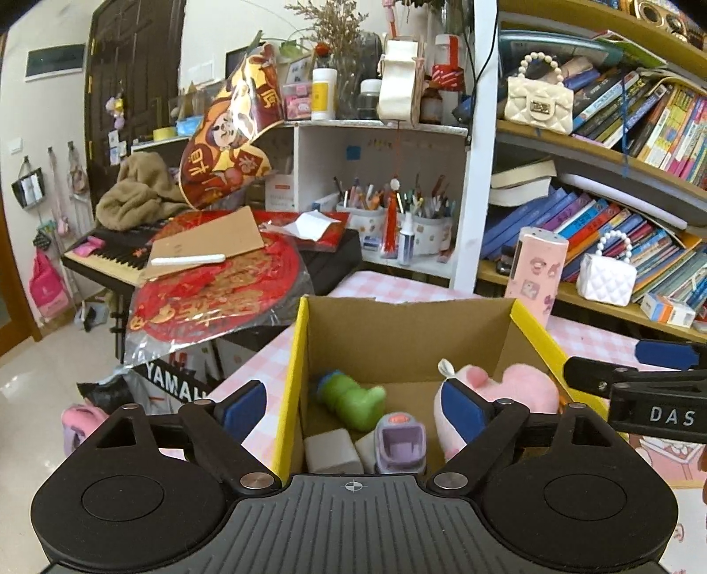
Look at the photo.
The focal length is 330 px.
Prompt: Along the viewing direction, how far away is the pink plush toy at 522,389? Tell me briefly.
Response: It's roughly 235 millimetres from the lens.

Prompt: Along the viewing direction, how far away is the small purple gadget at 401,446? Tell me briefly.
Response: It's roughly 237 millimetres from the lens.

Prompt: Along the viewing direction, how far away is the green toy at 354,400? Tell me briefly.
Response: It's roughly 301 millimetres from the lens.

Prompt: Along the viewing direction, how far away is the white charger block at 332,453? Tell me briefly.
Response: It's roughly 254 millimetres from the lens.

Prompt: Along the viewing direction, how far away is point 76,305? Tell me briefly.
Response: It's roughly 1659 millimetres from the lens.

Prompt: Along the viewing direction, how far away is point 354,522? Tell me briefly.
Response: It's roughly 49 millimetres from the lens.

